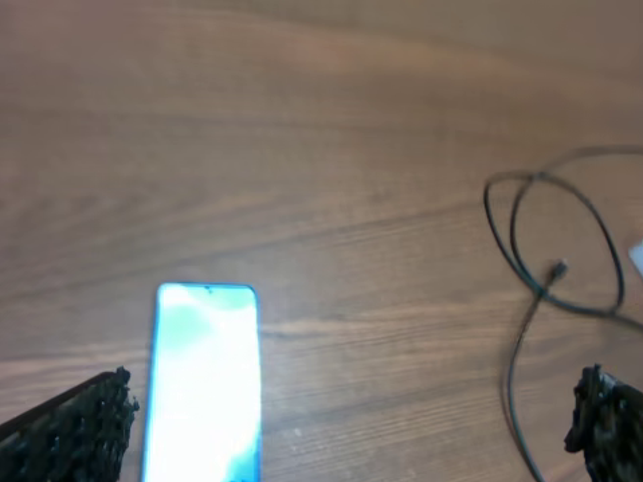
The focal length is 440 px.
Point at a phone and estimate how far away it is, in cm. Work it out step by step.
Position in the image: (202, 431)
Endpoints: (151, 383), (259, 383)
Apparent size = 259 - 151 = 108 px
Actual size ≈ 7.5 cm
Distance from the camera = focal length × actual size / apparent size = 440 × 7.5 / 108 = 30.6 cm
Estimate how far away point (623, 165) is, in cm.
64.4
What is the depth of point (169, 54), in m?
0.44
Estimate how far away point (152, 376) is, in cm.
30.2
